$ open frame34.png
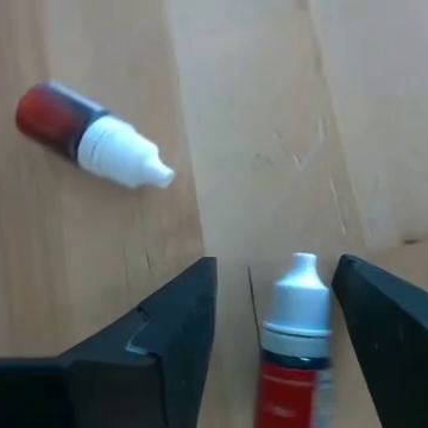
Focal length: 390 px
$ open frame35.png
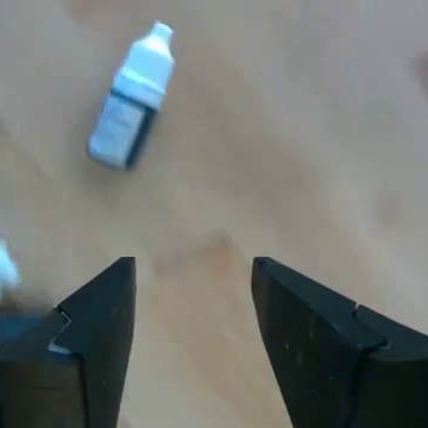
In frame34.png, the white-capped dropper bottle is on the right.
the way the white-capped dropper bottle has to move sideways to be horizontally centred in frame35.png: right.
